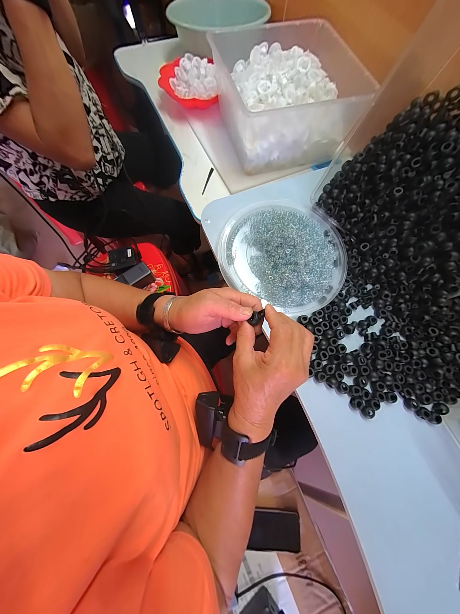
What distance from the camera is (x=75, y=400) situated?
15.6 cm

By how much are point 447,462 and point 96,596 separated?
1.452ft

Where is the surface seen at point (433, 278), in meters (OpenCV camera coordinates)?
(0.341, -0.048, 0.329)

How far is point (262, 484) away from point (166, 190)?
1.12 metres

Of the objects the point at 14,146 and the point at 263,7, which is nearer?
the point at 14,146

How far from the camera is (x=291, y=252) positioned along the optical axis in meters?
0.34

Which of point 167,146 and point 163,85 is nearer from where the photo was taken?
point 163,85

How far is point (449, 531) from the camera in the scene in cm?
26.5

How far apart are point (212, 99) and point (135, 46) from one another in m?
0.51

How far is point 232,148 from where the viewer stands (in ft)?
1.63

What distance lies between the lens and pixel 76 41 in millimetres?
570

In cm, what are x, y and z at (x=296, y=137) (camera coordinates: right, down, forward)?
(15.2, -38.5, 44.6)

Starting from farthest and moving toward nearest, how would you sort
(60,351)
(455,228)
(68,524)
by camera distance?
1. (455,228)
2. (60,351)
3. (68,524)

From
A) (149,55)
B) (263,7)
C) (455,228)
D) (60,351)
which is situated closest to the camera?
(60,351)

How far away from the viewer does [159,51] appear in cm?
74.1

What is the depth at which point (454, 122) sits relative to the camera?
30.2 cm

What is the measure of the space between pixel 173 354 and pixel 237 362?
11.6cm

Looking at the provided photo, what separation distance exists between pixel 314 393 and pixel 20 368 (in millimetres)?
351

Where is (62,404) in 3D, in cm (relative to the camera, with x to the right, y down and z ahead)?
(-12.9, 7.5, 15.0)

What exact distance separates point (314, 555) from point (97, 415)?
2.066 ft

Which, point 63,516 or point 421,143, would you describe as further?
point 421,143

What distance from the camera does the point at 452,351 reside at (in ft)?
1.06

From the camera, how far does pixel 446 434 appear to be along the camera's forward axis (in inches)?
11.87
